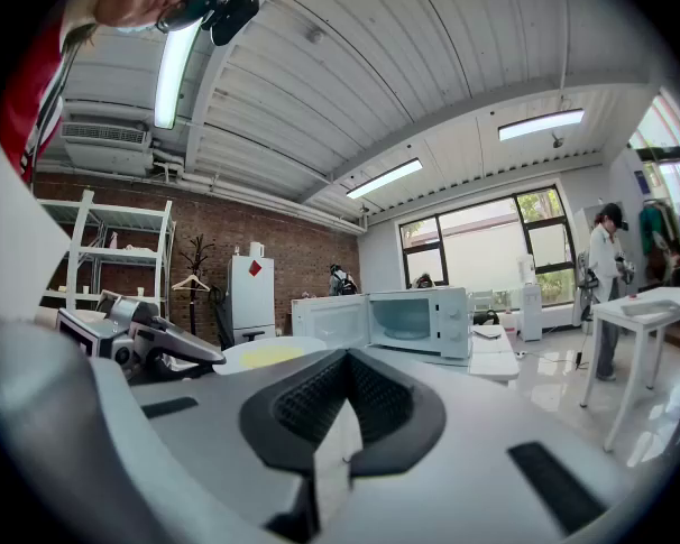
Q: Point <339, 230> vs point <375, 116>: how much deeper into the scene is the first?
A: Roughly 243 cm.
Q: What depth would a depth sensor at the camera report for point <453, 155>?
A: It's roughly 176 cm from the lens.
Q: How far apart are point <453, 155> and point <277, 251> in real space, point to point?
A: It comes to 301 cm.
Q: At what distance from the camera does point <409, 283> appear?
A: About 337 cm from the camera.
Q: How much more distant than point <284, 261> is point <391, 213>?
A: Roughly 67 cm.
